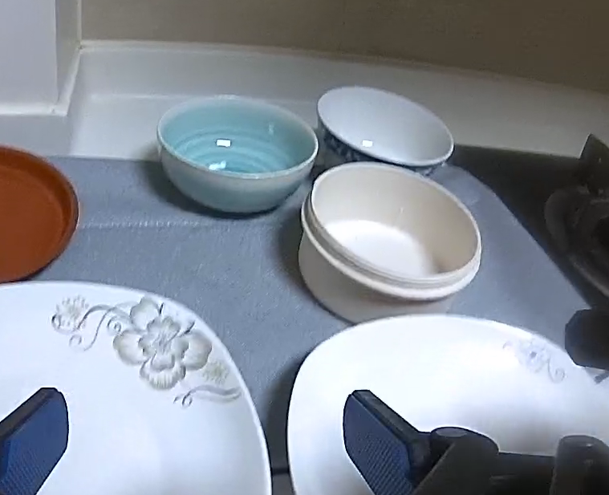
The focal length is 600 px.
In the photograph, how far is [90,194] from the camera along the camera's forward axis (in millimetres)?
433

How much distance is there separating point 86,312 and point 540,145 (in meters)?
0.585

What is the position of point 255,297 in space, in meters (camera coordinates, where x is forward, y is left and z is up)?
(0.388, 0.032, -0.032)

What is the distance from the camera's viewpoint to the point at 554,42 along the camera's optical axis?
26.82 inches

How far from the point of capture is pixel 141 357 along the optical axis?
315 millimetres

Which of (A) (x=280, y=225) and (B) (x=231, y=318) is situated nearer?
(B) (x=231, y=318)

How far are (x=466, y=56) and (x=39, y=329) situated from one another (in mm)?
566

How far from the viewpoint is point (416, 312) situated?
0.374 meters

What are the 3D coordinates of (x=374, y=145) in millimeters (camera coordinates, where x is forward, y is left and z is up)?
(532, -64, 91)

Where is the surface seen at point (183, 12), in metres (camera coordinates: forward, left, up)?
(0.565, 0.117, 0.239)

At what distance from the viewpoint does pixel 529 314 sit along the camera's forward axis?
41.5 centimetres

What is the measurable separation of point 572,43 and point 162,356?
651 millimetres

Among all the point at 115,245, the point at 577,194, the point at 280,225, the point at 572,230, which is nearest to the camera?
the point at 115,245

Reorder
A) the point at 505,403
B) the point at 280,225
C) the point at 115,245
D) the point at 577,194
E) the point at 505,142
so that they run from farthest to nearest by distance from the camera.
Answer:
the point at 505,142 → the point at 577,194 → the point at 280,225 → the point at 115,245 → the point at 505,403

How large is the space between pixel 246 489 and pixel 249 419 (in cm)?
3.5

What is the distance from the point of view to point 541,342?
354 millimetres

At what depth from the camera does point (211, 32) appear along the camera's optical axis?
587mm

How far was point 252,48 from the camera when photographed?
23.83 inches

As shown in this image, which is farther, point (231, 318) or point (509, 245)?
point (509, 245)

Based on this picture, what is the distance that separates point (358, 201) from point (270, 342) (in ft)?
0.463

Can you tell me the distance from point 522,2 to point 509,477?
682mm

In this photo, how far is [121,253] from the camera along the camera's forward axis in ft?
1.285
